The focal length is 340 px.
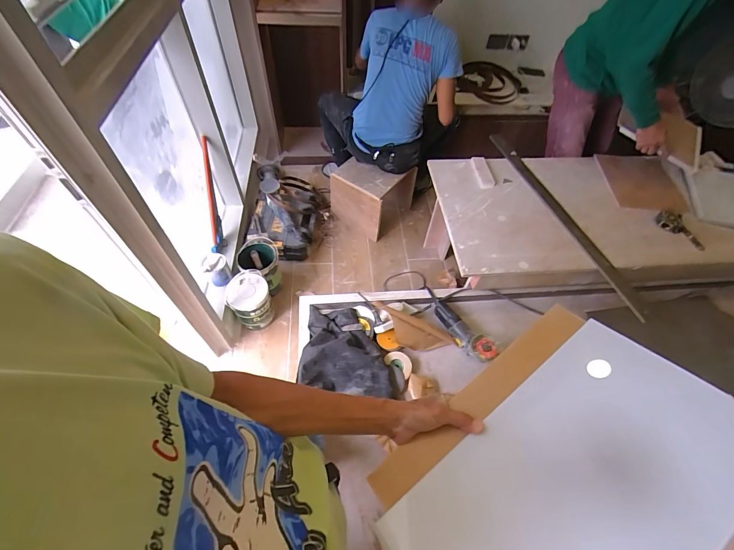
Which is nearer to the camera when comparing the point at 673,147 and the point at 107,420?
the point at 107,420

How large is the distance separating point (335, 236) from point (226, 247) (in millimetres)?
623

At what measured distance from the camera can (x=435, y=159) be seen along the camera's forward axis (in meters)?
1.535

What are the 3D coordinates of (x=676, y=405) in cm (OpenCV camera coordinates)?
(37.7, 15.9, 41.5)

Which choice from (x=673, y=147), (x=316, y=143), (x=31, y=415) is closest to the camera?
(x=31, y=415)

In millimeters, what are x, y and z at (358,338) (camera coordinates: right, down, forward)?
(-27, 209, 1122)

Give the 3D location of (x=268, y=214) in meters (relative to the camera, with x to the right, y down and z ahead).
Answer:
(-0.522, -0.321, 1.813)

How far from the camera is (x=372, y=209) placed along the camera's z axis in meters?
1.757

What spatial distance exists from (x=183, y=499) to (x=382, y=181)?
1.711 meters

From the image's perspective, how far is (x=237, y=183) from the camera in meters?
1.766

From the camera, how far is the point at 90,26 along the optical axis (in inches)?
55.03

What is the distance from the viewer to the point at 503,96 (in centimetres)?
229.2

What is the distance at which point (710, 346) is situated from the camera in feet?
4.171

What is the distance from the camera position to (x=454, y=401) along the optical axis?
0.502 meters

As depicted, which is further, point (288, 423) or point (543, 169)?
point (543, 169)

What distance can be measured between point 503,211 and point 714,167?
3.816 ft

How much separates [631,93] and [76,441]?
76.15 inches

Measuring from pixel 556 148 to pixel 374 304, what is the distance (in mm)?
1228

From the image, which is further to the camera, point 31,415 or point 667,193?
point 667,193

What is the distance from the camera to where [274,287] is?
1.656 m

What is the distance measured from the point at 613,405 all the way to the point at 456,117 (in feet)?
6.358

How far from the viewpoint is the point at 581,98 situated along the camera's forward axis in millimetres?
1543

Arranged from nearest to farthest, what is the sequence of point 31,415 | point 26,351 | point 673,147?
1. point 31,415
2. point 26,351
3. point 673,147
